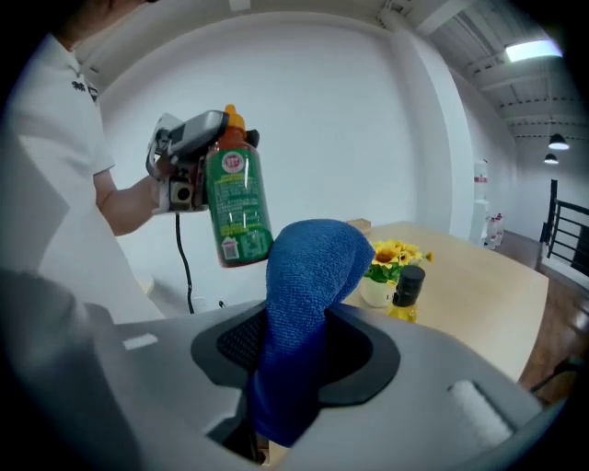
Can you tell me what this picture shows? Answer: A gripper's wrist camera looks out over a cloth held in its jaws, while a person in a white shirt holds a bottle in another gripper near a table with flowers.
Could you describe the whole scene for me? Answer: In a bright room with white walls, a gripper in the foreground holds a blue cloth, and a person on the left holds up a bottle with a green label using another gripper. A light wooden table on the right has a small pot of yellow flowers and a bottle with a black cap. Further back on the right are hanging lamps, a dark railing and a wooden floor.
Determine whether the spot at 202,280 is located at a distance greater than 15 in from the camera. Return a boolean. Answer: true
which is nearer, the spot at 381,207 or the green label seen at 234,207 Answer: the green label seen at 234,207
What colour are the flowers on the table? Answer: The flowers are yellow.
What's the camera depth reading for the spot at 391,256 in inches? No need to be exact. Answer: 12 in
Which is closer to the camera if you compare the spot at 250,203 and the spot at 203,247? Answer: the spot at 250,203
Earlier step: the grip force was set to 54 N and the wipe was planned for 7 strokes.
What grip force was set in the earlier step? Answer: The grip force was set to 54 N.
